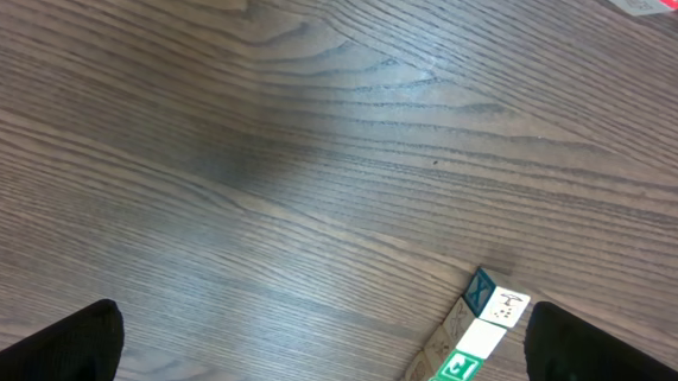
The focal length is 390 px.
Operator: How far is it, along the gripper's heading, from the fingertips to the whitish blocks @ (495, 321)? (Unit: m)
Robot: 0.15
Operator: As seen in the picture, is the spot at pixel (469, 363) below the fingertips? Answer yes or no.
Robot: yes
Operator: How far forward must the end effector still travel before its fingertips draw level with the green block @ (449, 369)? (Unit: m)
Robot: 0.14
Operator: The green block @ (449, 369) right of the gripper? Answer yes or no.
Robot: yes
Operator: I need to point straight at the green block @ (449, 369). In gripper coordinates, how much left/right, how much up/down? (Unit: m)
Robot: 0.10 right; 0.19 down
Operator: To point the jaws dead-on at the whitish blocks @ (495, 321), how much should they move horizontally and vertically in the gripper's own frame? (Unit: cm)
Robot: 13 right; 15 down
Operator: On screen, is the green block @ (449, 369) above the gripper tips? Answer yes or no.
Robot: no
